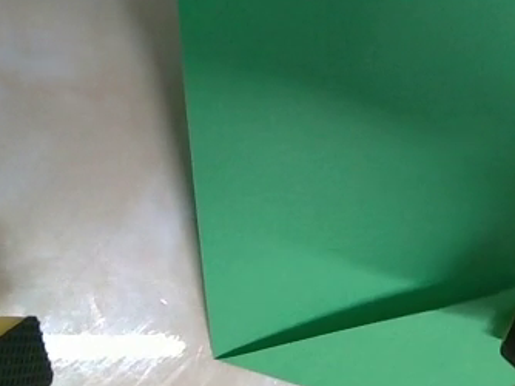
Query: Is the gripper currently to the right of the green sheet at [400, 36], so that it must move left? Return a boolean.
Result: False
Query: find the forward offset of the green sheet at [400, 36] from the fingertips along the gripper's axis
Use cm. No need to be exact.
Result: 5 centimetres
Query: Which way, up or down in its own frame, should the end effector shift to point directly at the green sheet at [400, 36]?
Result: Up
